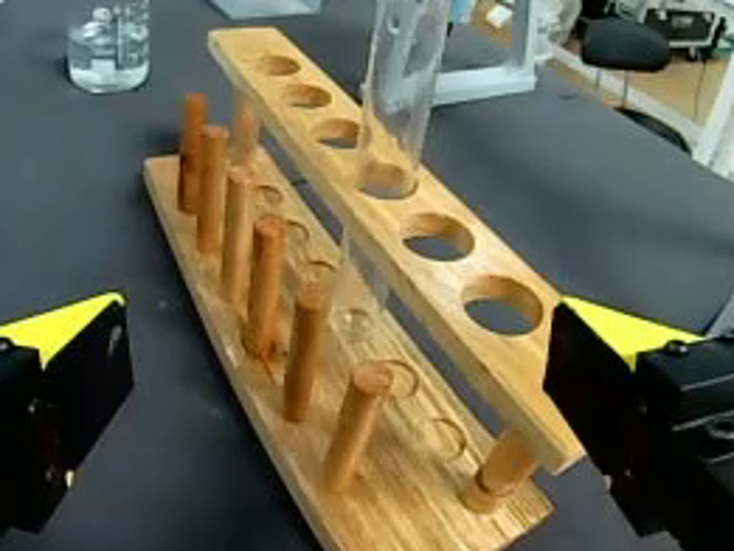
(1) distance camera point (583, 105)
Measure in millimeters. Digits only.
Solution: 471
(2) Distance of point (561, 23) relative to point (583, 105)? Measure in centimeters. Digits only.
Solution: 259.8
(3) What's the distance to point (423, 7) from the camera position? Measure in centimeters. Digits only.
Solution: 14.4
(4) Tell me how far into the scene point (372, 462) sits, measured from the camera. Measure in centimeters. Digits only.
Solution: 19.3
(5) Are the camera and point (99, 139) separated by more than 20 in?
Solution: No
